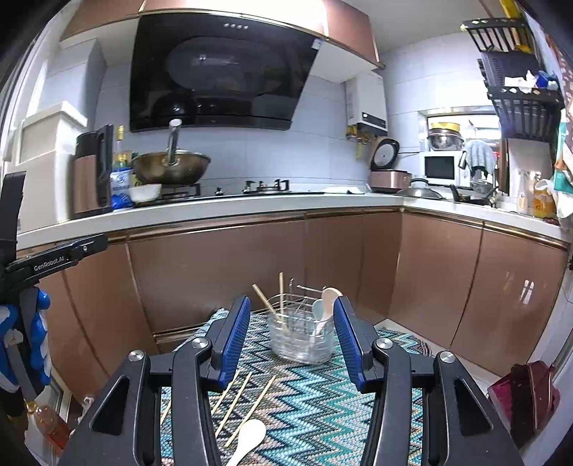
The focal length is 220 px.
* **direct distance the zigzag mat at (315,405)–the pale blue spoon at (317,310) (cm):** 19.6
* **camera depth of the zigzag mat at (315,405) (cm):** 32.4
* **camera-to-rice cooker at (389,172) distance (cm):** 135.5
* **farther from viewpoint the wok at (171,169) vs the pale blue spoon at (317,310):** wok
* **estimated depth of the surface at (235,408) (cm):** 31.5
* **lens-to-surface at (291,249) distance (cm):** 74.2
* **measured depth of the surface at (424,222) (cm):** 92.6
* **estimated depth of the surface at (339,405) (cm):** 32.0
